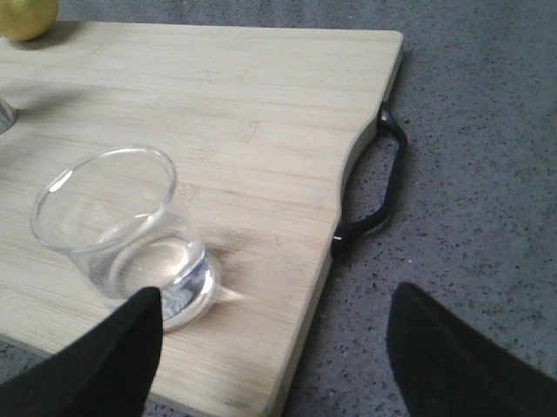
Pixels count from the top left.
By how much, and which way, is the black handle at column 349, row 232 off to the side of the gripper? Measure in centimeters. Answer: right 3.2 cm
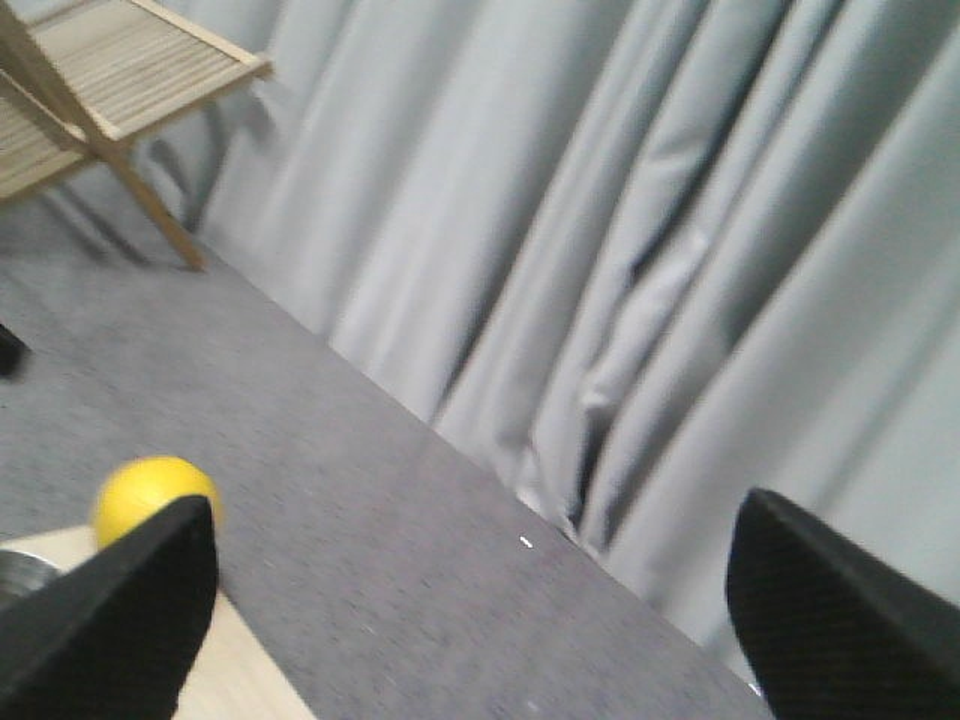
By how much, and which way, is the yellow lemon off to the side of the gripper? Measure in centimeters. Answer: left 18.5 cm
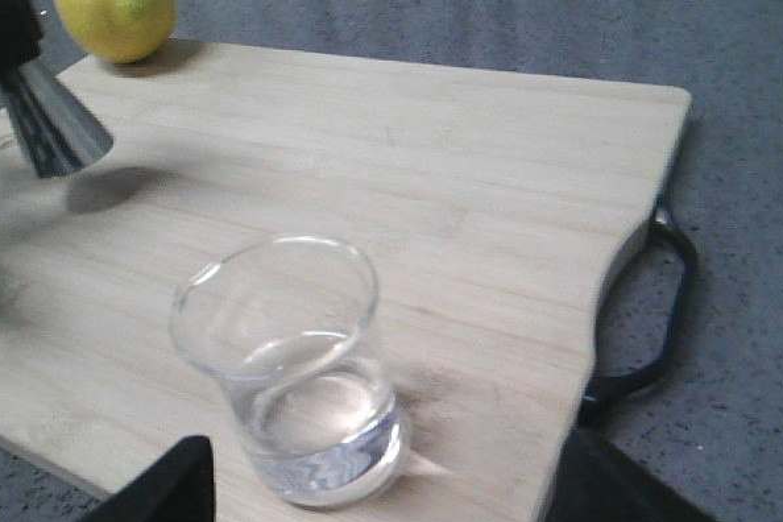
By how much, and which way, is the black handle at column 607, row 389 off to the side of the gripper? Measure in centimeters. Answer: right 6.6 cm
